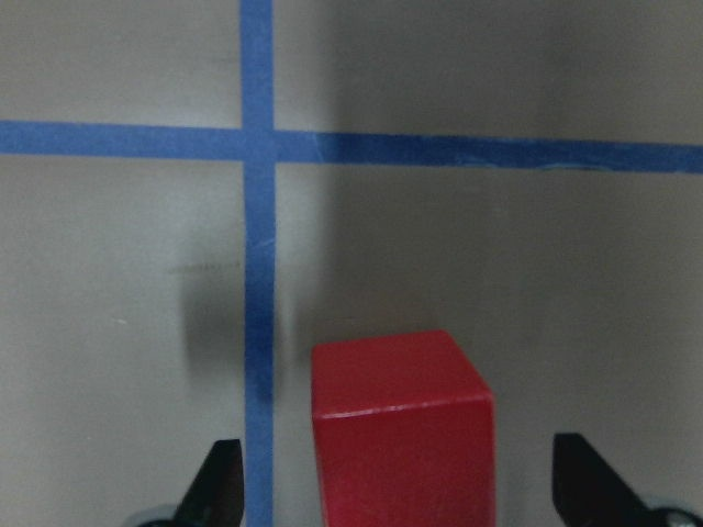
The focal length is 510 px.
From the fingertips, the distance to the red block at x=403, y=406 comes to 0.027 metres.
